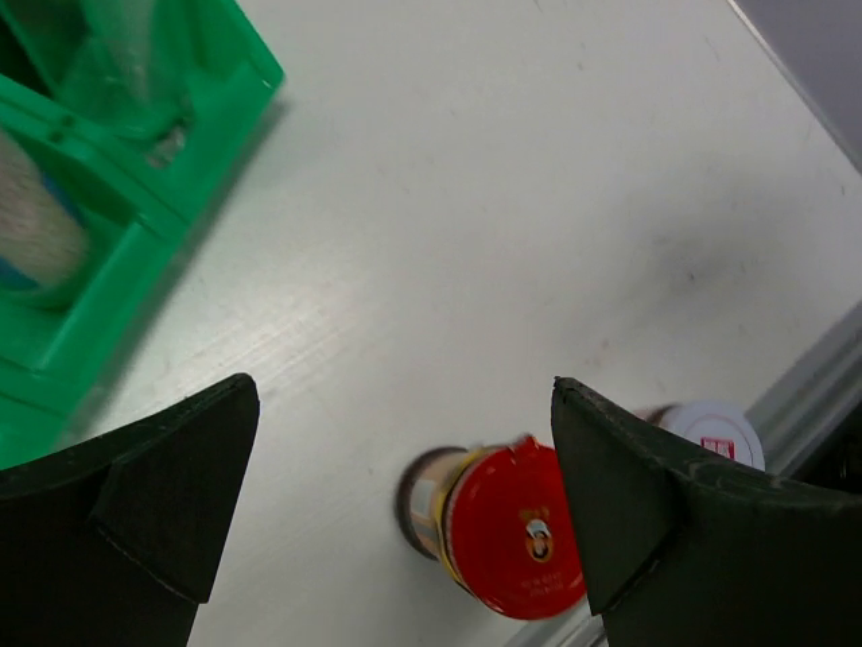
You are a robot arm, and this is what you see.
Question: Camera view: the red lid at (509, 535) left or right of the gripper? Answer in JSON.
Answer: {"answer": "right"}

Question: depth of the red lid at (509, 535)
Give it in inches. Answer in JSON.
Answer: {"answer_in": 7.9}

